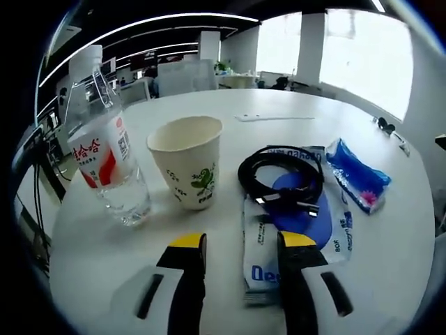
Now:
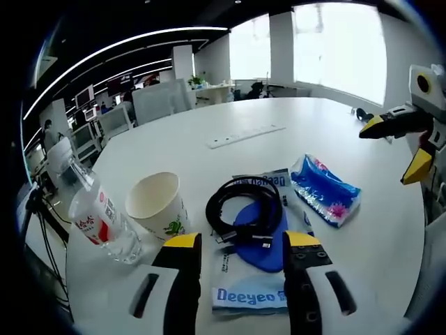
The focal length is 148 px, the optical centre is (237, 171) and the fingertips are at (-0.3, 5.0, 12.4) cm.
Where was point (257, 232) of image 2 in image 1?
[302, 199]
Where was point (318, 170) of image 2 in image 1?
[351, 155]
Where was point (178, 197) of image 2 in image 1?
[218, 141]
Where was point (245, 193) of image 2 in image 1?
[280, 164]
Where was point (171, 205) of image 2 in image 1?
[209, 147]
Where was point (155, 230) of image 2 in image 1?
[179, 177]
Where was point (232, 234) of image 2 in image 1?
[275, 197]
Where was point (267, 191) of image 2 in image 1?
[305, 164]
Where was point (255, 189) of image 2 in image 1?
[291, 160]
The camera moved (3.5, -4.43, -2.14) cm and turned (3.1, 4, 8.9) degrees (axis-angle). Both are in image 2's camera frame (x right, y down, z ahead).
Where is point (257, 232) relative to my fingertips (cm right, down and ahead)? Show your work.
In image 1: (302, 199)
Lens distortion: too large to triangulate
Depth ≈ 15.8 cm
Right of the camera ≈ 2.3 cm
Down from the camera ≈ 7.0 cm
From the fingertips = (right, down, depth) − fingertips = (2.3, 7.0, 15.8) − (-0.3, 5.0, 12.4) = (2.6, 2.0, 3.4) cm
Is that point where the fingertips would close? no
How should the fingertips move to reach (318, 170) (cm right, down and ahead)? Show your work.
In image 1: (351, 155)
Lens distortion: too large to triangulate
Depth ≈ 23.5 cm
Right of the camera ≈ 14.4 cm
Down from the camera ≈ -0.2 cm
From the fingertips = (right, down, depth) − fingertips = (14.4, -0.2, 23.5) − (-0.3, 5.0, 12.4) = (14.7, -5.2, 11.1) cm
Is that point where the fingertips would close? no
